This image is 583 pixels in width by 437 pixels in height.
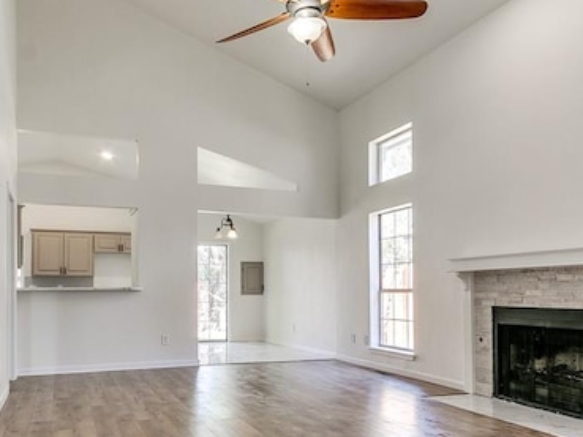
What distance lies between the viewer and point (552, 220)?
4825 mm

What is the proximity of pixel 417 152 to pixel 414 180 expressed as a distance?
0.32m

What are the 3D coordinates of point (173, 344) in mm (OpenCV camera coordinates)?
(-1535, 1655, 7860)

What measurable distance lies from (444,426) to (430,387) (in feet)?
5.89

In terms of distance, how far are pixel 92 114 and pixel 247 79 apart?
210cm

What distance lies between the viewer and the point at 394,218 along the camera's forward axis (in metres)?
7.53

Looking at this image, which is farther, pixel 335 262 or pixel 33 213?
pixel 33 213

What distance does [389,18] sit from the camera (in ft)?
13.3

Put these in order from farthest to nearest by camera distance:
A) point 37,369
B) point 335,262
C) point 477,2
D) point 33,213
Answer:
point 33,213, point 335,262, point 37,369, point 477,2

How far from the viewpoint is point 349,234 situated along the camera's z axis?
840 centimetres

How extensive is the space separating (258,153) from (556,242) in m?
4.65

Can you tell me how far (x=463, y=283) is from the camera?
581 centimetres

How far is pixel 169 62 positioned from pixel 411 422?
18.6 feet

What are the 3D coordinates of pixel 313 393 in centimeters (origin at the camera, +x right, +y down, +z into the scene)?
(22, 172, 580)

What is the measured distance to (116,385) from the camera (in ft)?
20.9

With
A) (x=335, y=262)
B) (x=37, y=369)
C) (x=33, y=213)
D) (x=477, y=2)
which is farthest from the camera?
(x=33, y=213)

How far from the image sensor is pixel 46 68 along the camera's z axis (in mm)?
7513

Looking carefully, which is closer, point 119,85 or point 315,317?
point 119,85

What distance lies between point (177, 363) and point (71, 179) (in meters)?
2.64

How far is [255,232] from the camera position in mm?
12388

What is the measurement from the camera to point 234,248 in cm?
1223

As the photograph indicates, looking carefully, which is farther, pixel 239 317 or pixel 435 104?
pixel 239 317

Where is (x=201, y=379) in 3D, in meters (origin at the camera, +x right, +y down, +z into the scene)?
(-1.01, 1.82, 6.76)
